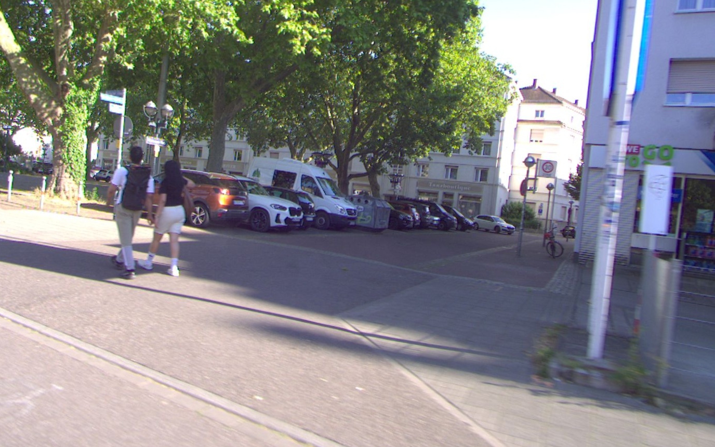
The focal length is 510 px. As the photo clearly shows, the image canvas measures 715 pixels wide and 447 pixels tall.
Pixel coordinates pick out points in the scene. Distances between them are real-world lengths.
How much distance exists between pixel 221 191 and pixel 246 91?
791 cm

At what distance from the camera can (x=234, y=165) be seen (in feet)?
246

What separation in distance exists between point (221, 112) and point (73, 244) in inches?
621

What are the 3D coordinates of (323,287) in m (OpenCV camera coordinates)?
(-0.56, 0.98, 8.24)

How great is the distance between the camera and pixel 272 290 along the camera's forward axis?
23.9ft

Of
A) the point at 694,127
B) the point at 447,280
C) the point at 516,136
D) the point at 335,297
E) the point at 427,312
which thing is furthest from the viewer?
the point at 516,136

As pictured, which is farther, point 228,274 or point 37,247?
point 37,247

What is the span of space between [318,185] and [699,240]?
42.6ft

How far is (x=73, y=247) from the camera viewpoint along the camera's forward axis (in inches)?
361

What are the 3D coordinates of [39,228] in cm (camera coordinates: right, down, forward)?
(-723, 12, 1112)

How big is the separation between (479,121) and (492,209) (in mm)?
21238

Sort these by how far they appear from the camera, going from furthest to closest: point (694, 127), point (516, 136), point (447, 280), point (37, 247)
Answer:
point (516, 136) → point (694, 127) → point (447, 280) → point (37, 247)

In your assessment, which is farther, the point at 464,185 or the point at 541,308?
the point at 464,185

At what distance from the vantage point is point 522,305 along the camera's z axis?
8.44 meters

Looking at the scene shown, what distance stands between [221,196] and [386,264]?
5398 millimetres

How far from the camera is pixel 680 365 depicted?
5786mm

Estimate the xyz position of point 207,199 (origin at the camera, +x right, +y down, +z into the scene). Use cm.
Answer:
(-437, -66, 1458)

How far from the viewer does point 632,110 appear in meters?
4.73

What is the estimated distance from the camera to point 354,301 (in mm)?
7315

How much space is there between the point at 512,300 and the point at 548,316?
4.14 feet

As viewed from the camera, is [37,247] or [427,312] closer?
[427,312]

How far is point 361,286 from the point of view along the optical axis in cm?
866

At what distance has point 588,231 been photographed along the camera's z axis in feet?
58.3
